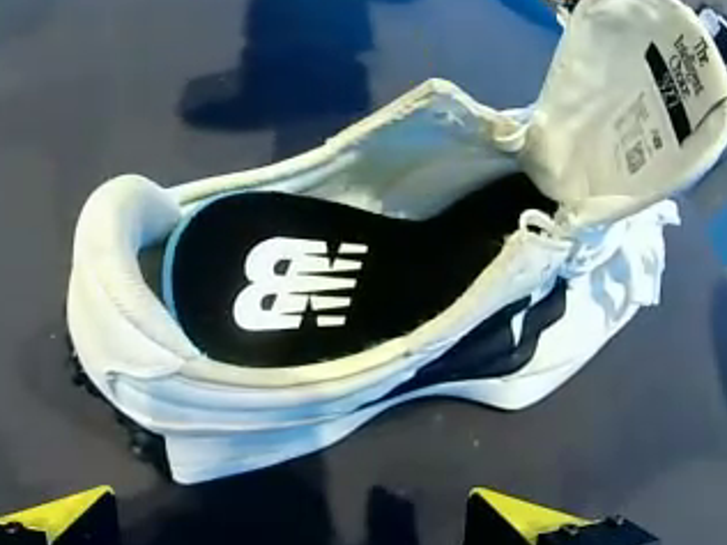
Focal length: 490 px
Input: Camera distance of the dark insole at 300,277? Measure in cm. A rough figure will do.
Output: The depth is 16 centimetres.
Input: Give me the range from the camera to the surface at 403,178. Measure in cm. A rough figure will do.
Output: Estimated at 18 centimetres.
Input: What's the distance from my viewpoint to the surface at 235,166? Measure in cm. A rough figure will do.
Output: Its depth is about 26 centimetres.
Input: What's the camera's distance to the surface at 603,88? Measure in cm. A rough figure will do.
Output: 14 centimetres, roughly.
